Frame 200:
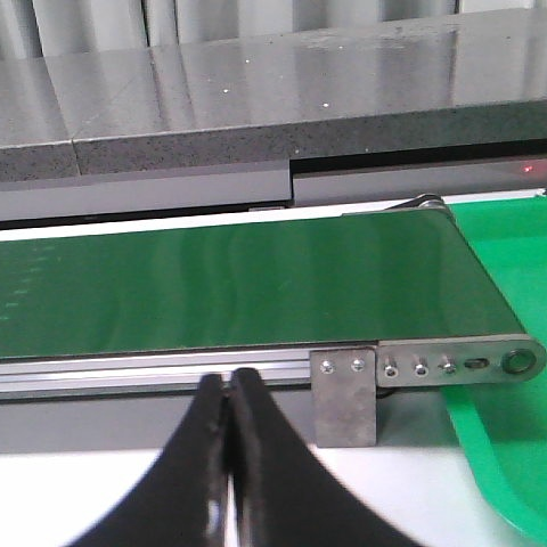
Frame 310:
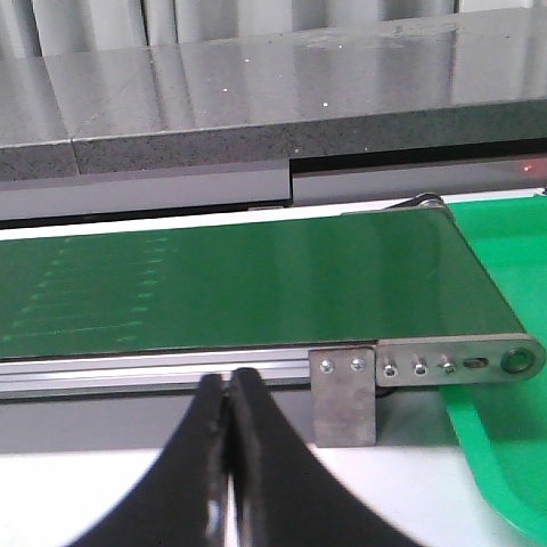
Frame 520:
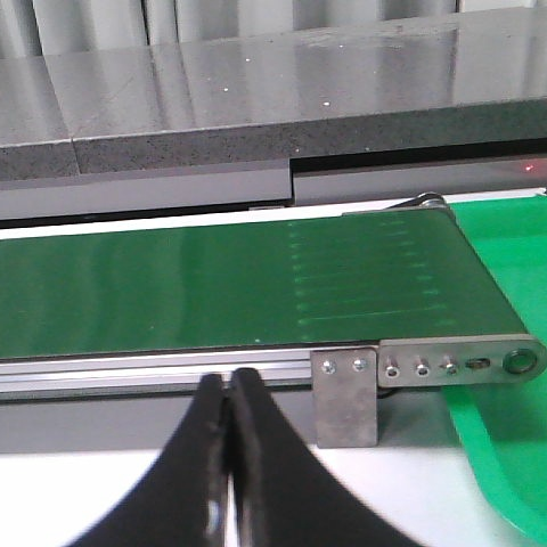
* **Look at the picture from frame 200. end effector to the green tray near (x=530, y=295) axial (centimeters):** 29.0
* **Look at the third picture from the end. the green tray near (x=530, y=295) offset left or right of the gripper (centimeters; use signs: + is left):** -22.3
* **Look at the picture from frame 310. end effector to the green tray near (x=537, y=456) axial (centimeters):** 14.5
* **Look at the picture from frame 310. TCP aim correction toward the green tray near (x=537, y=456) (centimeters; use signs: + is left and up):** -16.0, -12.9
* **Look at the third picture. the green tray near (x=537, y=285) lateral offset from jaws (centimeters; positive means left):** -23.3
